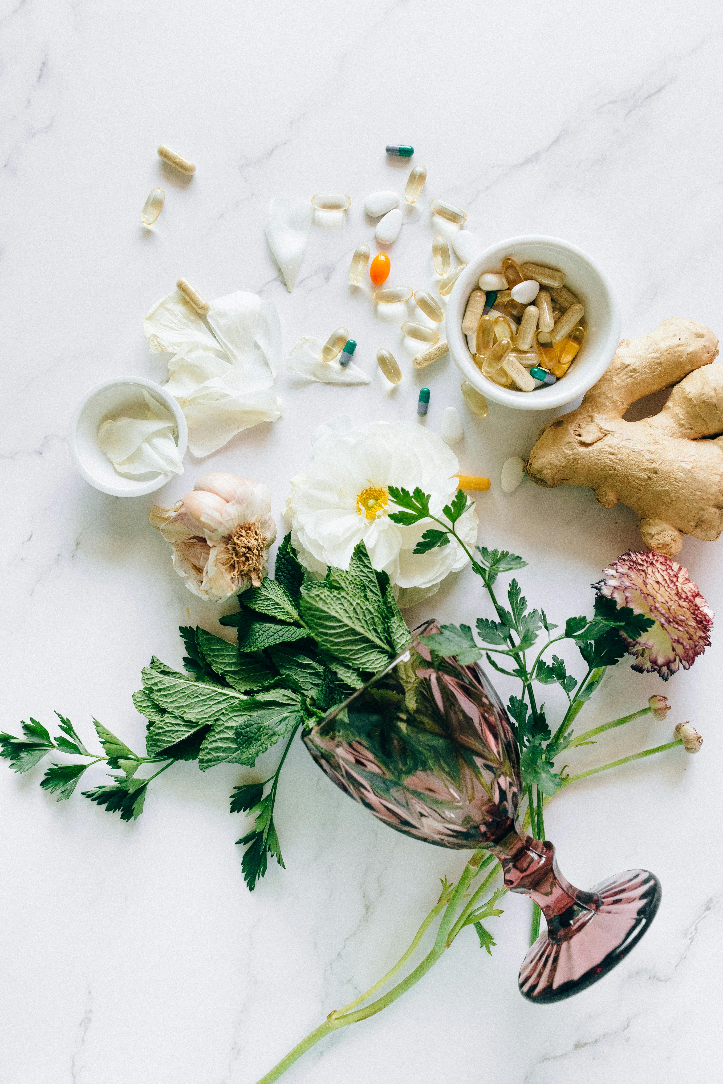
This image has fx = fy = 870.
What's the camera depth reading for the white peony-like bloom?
roughly 40.3 cm

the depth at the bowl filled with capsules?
roughly 41.5 cm

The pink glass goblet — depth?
roughly 34.4 cm

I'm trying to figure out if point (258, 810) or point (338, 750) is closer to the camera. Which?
point (338, 750)

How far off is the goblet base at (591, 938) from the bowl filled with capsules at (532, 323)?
roughly 28.3 cm

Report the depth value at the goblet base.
roughly 38.6 cm

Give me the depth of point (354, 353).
roughly 44.0 cm

